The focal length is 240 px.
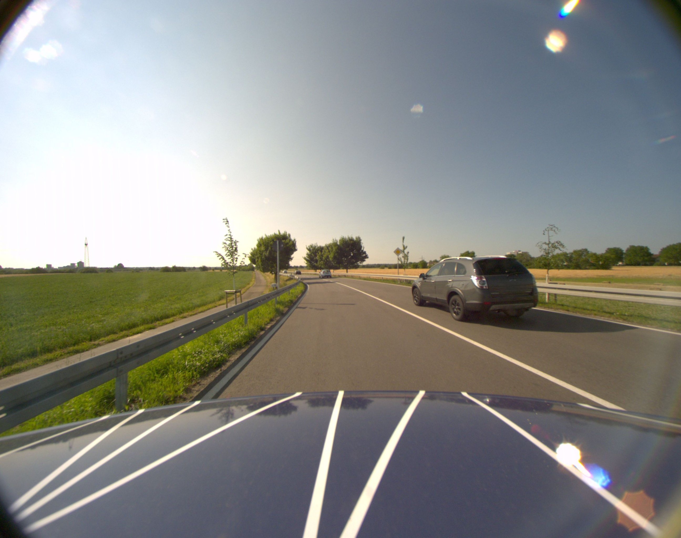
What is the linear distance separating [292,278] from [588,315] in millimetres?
39561

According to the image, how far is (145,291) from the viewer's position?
33.5m

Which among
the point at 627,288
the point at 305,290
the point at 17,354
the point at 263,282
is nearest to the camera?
the point at 17,354

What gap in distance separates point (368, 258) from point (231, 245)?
38.6 metres

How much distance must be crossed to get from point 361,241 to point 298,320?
141 feet

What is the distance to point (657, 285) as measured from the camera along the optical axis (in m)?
36.6

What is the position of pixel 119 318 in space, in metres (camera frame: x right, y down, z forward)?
(-15.55, 3.29, 16.70)

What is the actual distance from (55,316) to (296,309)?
64.9 ft

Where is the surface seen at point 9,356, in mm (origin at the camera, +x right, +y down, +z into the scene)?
(-12796, 3246, 9192)

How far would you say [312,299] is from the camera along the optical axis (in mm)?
13612

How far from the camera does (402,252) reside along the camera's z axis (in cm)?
2222

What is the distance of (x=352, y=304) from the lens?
36.4ft

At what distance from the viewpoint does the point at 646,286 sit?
33.8 meters

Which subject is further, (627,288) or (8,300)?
(627,288)

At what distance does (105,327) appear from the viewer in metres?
13.7

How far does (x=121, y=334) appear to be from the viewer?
13461mm

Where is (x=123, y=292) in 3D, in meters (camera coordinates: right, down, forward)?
(-32.00, 3.02, 35.01)

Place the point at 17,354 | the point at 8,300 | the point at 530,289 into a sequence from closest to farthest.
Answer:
the point at 530,289 → the point at 17,354 → the point at 8,300

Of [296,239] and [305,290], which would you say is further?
[296,239]

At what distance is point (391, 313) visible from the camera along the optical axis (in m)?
8.77

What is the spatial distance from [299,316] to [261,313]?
1321 millimetres

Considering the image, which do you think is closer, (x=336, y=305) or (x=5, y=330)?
(x=336, y=305)

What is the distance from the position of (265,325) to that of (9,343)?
13.5 meters
